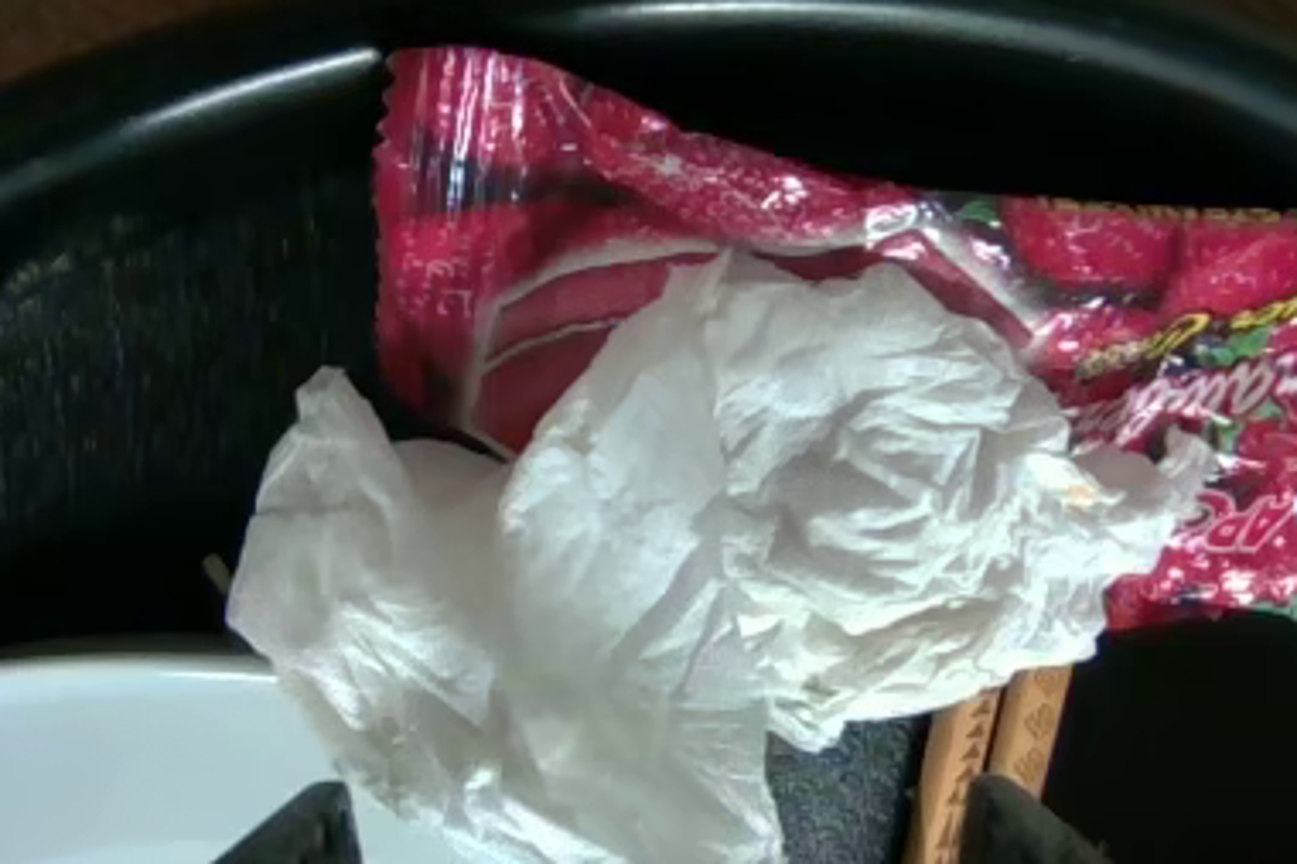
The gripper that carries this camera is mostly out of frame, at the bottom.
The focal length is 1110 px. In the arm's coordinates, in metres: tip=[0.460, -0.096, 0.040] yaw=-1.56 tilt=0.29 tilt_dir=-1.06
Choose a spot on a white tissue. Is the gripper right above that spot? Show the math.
White tissue: pixel (796, 534)
Spot straight below the gripper: (656, 838)
Error right in the picture ≈ 0.019 m
Error up in the picture ≈ 0.019 m
Picture right, in the arm's axes = (cos(yaw), sin(yaw)) = (cos(-1.56), sin(-1.56)) = (0.011, -1.000)
Picture up, in the arm's axes = (-sin(yaw), cos(yaw)) = (1.000, 0.011)
Move = error right · picture right + error up · picture up = 0.019 · (0.011, -1.000) + 0.019 · (1.000, 0.011) = (0.019, -0.019) m
Target = tip + move = (0.460, -0.096) + (0.019, -0.019) = (0.479, -0.115) m
Distance to move = √(0.019² + (-0.019)²) = 0.027 m
Lined up (within 0.02 m)? 0.027 ≥ 0.02, so no
